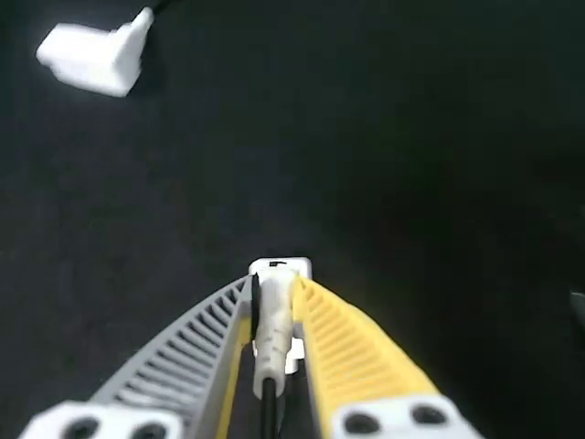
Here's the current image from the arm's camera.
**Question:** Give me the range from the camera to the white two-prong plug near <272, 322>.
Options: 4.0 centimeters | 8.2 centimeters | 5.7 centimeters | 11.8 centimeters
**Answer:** 11.8 centimeters

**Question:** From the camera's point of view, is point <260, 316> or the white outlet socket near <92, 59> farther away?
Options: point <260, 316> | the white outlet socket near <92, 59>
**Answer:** the white outlet socket near <92, 59>

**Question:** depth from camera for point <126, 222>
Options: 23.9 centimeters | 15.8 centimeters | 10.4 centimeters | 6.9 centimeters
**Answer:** 23.9 centimeters

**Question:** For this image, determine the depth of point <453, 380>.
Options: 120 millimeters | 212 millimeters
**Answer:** 212 millimeters

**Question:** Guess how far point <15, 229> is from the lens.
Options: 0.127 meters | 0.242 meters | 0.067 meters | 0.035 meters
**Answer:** 0.242 meters

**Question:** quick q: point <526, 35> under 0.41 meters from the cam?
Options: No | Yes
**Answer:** Yes

